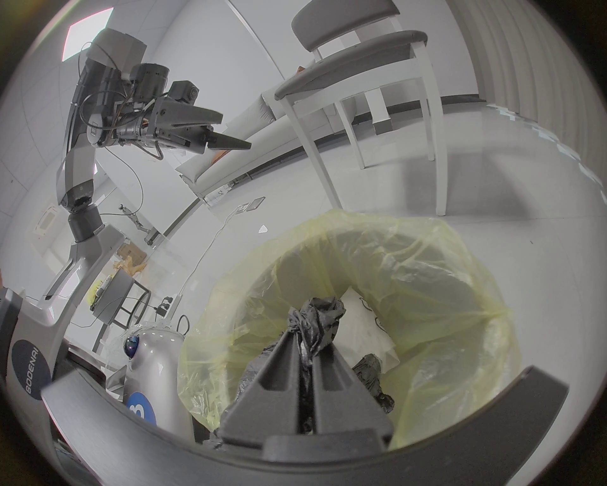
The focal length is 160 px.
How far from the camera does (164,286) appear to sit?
3.398ft

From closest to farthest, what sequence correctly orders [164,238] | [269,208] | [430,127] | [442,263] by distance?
[442,263] → [430,127] → [269,208] → [164,238]

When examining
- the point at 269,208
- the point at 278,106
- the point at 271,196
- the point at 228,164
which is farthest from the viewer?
the point at 228,164

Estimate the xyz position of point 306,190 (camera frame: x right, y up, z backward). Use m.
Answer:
(0.020, 0.297, -0.885)

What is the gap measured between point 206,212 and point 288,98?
2.065m

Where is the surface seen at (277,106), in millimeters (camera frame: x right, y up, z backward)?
(-279, 1485, -1446)

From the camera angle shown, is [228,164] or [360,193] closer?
[360,193]

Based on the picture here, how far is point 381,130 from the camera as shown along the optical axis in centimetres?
99.8

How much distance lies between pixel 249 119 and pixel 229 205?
3.661 ft

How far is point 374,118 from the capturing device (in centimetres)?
95.8

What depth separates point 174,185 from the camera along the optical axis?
117.48 inches

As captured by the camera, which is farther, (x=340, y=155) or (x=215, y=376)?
(x=340, y=155)

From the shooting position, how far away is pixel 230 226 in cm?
108.4

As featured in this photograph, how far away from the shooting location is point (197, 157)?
6.784 feet

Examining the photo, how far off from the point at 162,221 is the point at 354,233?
412.0cm

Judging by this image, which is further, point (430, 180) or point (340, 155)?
point (340, 155)

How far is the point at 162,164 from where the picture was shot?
2.681m

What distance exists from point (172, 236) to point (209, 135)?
3120 millimetres

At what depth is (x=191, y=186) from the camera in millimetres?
2199

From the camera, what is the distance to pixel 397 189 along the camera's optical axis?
1.744ft

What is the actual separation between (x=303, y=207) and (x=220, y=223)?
2.769 ft

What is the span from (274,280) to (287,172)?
4.323 ft

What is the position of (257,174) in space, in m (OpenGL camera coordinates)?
(-0.563, 0.855, -1.904)
